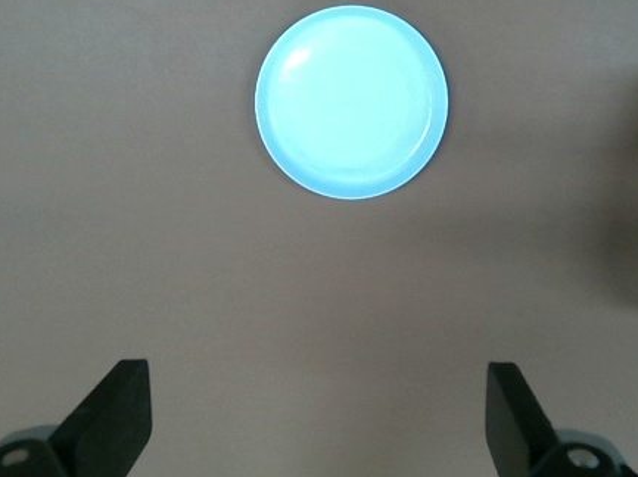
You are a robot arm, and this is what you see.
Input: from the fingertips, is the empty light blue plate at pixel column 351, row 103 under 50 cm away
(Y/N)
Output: Y
